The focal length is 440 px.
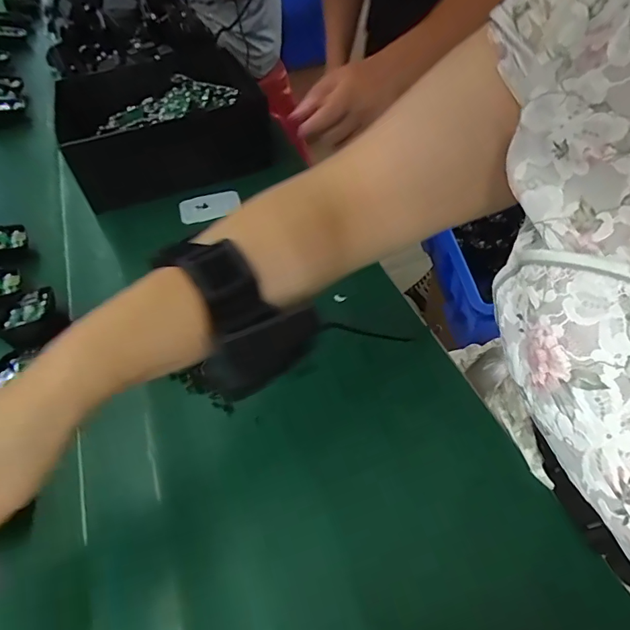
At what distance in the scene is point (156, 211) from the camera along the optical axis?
52.7 centimetres

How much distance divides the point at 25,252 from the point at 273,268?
13.78 inches

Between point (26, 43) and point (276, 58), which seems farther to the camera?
point (276, 58)

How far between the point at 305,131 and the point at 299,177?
20.4 centimetres

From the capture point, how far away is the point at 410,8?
2.717ft

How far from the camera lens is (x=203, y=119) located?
0.487m

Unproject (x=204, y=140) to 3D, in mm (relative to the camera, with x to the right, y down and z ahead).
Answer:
(-124, -197, 494)

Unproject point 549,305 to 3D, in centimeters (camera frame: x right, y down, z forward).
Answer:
(10.2, -0.4, 19.2)

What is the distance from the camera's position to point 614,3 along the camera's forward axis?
165mm

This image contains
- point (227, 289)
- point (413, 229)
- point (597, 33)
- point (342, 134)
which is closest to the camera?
point (597, 33)

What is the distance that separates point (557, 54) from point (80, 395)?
260mm

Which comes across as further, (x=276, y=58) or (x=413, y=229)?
(x=276, y=58)

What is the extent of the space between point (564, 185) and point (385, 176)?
101 mm

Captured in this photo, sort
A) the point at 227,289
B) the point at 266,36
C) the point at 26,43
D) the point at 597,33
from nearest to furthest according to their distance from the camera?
the point at 597,33 < the point at 227,289 < the point at 26,43 < the point at 266,36

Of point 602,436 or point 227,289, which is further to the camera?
point 227,289

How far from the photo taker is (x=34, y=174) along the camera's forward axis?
653mm

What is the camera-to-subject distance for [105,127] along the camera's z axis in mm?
574

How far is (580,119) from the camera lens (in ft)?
0.601

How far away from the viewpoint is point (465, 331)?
2.276 ft

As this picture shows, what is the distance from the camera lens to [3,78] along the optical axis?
686mm

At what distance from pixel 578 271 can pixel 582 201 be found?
0.034 metres

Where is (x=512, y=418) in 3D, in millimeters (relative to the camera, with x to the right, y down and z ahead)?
(144, 75, 321)

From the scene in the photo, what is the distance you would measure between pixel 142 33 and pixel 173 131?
341mm
